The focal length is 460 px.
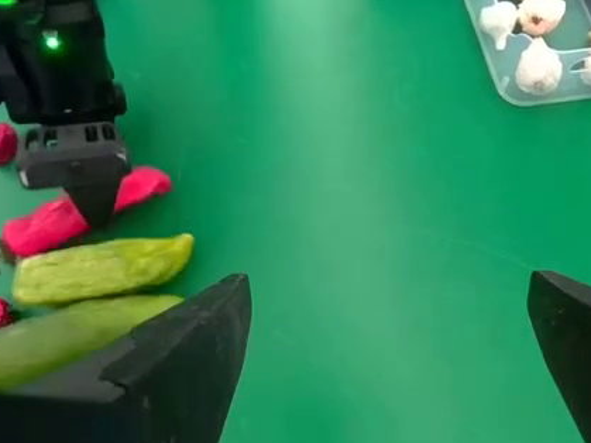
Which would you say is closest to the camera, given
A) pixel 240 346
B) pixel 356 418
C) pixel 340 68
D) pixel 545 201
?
pixel 240 346

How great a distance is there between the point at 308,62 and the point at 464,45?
0.158 metres

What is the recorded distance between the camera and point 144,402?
2.54 inches

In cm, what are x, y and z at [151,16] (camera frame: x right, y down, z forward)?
(-14.5, -20.9, 47.8)

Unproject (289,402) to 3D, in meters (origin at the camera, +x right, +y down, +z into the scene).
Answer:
(-0.003, 0.131, 0.333)

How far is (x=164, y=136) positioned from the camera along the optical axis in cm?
42.3

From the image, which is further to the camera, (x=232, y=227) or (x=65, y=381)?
(x=232, y=227)

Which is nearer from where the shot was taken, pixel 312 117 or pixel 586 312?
pixel 586 312

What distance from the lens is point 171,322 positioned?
0.082 m

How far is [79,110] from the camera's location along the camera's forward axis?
0.302 meters

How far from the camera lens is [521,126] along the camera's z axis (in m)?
0.404

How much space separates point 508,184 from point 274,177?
20.5cm

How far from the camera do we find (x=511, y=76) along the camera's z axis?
398 mm

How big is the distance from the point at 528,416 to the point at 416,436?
8.4cm

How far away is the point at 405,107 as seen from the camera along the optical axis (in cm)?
41.9

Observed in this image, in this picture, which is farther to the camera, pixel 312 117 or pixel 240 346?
pixel 312 117

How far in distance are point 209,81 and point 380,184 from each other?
191 millimetres

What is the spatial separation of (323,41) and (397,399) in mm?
337

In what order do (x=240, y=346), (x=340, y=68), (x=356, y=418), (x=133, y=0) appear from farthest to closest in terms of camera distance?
(x=133, y=0)
(x=340, y=68)
(x=356, y=418)
(x=240, y=346)

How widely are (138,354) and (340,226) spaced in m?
0.316

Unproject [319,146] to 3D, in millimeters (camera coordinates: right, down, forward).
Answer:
(22, -67, 409)

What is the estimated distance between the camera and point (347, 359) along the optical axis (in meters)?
0.341

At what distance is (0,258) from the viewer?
389mm
